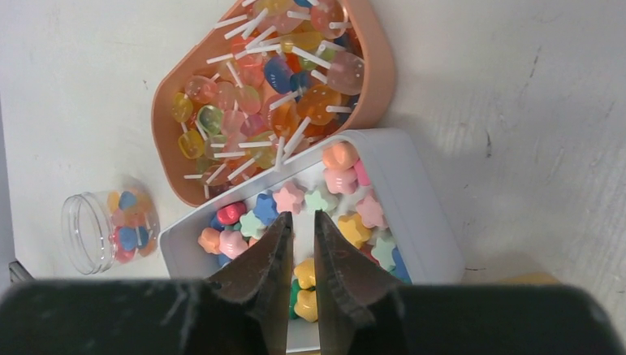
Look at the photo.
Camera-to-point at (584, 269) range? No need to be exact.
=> about 16 cm
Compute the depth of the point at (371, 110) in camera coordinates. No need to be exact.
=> about 18 cm
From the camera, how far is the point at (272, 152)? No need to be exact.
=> about 21 cm
